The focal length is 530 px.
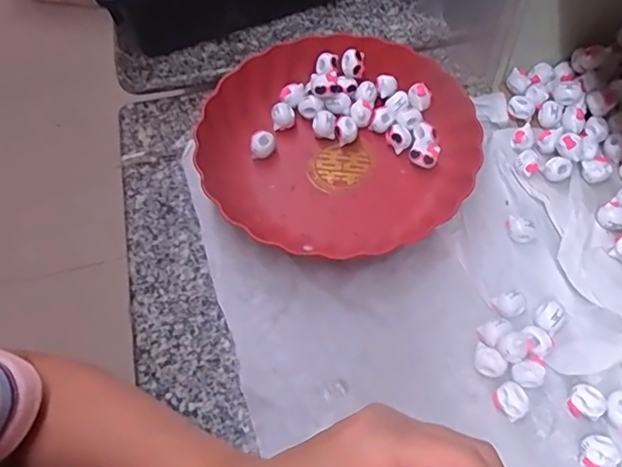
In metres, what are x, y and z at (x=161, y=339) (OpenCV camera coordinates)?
(-0.115, 0.083, 0.438)

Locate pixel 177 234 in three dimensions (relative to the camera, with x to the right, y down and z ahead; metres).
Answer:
(-0.115, 0.001, 0.487)

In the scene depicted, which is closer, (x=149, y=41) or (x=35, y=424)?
(x=35, y=424)

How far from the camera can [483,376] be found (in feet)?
1.29

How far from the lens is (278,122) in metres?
0.53

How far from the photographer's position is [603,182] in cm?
45.2

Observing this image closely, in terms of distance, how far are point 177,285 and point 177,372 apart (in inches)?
2.91

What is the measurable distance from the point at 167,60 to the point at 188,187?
0.17m

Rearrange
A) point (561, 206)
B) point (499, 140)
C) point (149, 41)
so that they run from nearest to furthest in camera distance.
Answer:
point (561, 206) < point (499, 140) < point (149, 41)

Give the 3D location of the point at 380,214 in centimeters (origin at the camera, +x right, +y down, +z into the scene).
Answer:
(6.2, -1.7, 46.8)

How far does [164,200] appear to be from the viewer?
0.51m

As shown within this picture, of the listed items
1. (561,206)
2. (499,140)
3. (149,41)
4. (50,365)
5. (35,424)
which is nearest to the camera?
(35,424)

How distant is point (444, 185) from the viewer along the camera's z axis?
473 millimetres

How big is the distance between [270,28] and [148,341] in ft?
1.20

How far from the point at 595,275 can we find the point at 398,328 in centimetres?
16.9

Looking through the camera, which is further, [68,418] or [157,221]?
[157,221]

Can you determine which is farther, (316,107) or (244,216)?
(316,107)

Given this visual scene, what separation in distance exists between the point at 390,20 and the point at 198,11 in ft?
0.69

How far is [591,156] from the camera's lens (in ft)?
1.49

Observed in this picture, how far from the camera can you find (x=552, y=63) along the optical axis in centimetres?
50.5

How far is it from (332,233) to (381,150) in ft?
0.35

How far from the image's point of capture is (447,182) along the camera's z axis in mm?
474

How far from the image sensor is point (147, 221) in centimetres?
49.6
